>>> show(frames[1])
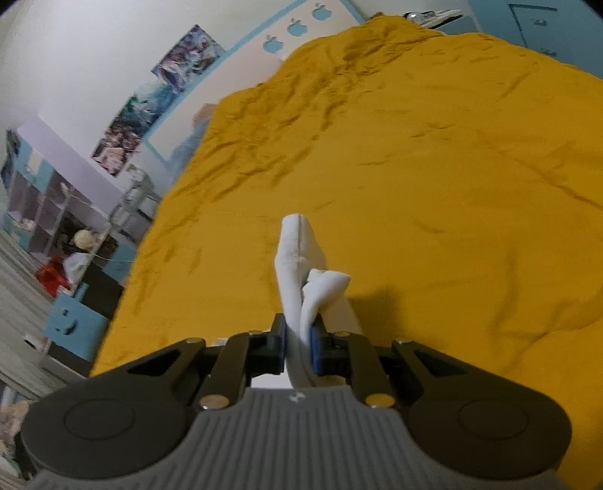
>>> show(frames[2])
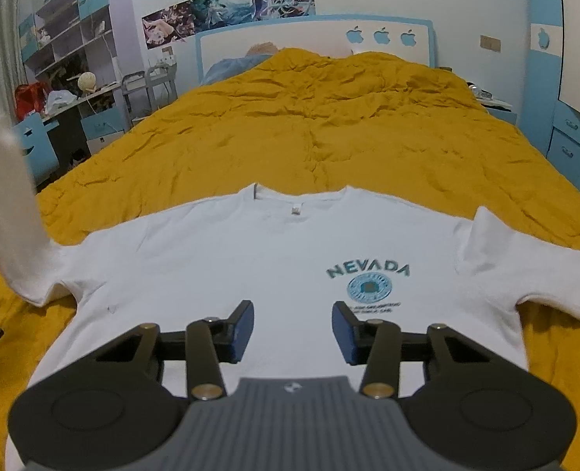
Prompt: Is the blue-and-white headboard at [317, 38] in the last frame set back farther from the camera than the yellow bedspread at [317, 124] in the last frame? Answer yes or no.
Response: yes

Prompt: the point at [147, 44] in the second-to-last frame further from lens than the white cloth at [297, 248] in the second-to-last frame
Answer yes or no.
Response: yes

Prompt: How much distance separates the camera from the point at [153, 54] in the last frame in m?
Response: 1.776 metres

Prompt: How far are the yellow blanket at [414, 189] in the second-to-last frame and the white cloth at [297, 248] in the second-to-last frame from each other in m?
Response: 0.228 metres

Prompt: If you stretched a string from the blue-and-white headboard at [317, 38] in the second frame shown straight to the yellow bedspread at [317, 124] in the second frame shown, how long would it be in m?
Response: 1.197 metres

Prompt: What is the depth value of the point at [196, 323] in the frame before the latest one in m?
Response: 0.502 metres

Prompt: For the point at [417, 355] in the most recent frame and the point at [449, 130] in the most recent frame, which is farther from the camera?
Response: the point at [449, 130] in the most recent frame

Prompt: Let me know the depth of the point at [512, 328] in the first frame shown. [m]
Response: 0.162 metres

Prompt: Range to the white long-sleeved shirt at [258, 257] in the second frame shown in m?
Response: 0.365 metres

